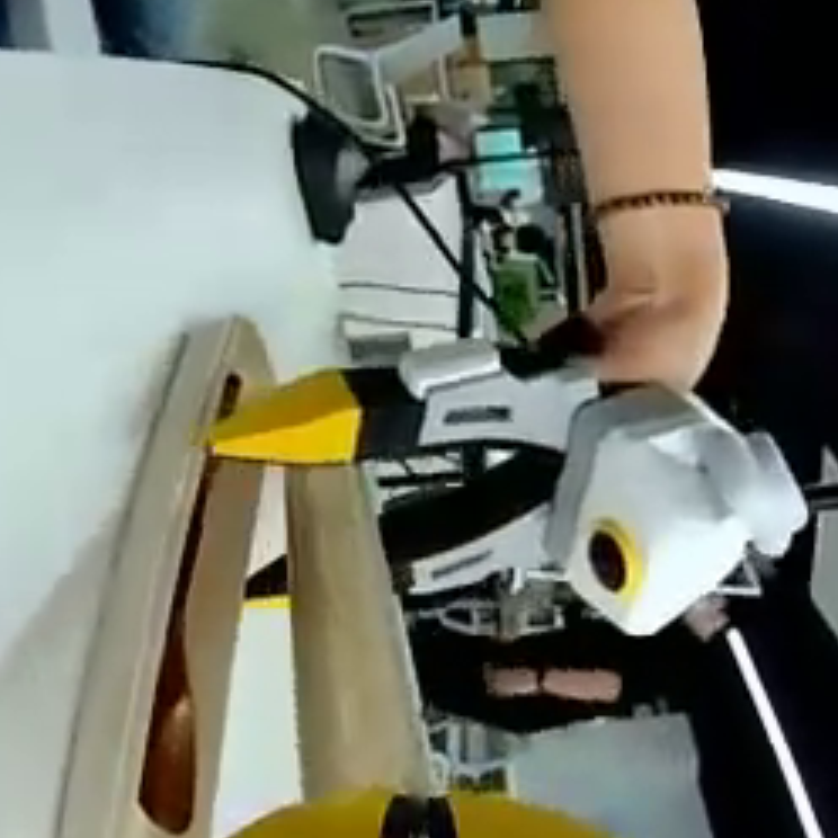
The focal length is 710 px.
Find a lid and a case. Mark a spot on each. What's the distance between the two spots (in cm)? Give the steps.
Lid: pixel (349, 640), depth ≈ 16.5 cm
Case: pixel (123, 680), depth ≈ 17.9 cm
Gap across the image ≈ 6.8 cm
Depth gap = 17.9 - 16.5 = 1.4 cm
Distance = √(gap across the image² + depth gap²) = √(6.8² + 1.4²) = 6.9 cm
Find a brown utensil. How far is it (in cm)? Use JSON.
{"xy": [174, 748], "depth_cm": 18.8}
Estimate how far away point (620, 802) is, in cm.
503.0
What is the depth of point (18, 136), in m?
0.164
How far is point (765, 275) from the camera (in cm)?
376.9
